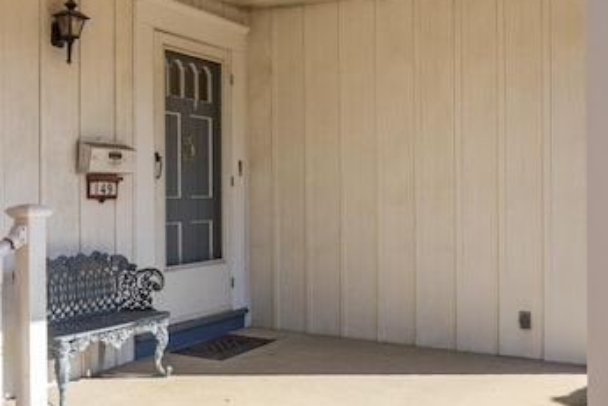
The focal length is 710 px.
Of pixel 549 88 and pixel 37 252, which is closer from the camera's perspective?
pixel 37 252

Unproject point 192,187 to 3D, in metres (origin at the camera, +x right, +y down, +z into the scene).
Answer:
(-0.81, -0.11, 5.10)

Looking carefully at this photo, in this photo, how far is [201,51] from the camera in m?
5.09

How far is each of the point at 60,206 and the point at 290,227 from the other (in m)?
1.93

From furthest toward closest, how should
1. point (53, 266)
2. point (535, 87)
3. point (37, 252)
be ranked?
point (535, 87) > point (53, 266) > point (37, 252)

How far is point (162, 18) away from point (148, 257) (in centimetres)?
160

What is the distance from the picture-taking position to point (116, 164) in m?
4.24

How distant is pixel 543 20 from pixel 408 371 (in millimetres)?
2390

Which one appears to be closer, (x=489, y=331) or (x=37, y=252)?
(x=37, y=252)

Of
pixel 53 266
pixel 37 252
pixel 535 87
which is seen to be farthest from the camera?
pixel 535 87

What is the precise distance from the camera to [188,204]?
5.06 meters

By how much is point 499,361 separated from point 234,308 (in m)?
2.02

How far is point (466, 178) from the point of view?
4.81m

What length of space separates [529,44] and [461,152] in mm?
822

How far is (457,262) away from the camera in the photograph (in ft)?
15.9

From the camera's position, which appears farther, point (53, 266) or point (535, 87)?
point (535, 87)

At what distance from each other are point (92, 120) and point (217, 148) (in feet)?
4.16

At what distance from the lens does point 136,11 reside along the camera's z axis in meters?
4.51

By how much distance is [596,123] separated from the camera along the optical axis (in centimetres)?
211

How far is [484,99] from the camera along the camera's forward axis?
4.74 metres

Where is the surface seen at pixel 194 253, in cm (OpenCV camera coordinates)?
(-79, 37, 510)

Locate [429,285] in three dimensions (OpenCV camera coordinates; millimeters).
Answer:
(880, 578, 4953)

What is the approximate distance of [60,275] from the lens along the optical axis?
12.8 feet
